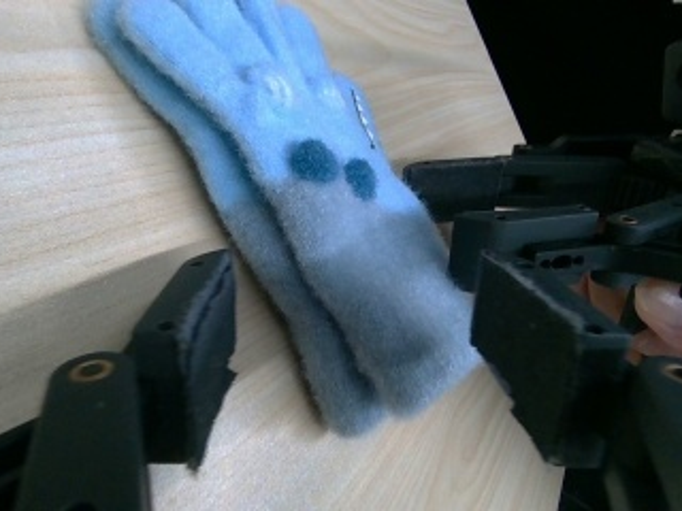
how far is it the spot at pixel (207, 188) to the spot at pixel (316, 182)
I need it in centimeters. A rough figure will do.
about 3 centimeters

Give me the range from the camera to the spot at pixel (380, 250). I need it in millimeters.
about 125 millimeters

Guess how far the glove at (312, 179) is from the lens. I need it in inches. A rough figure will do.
about 4 inches

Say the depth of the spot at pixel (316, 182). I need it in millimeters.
about 114 millimeters

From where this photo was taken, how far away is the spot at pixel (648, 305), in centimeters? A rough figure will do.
about 15 centimeters

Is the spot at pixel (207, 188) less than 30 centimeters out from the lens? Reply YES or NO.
YES

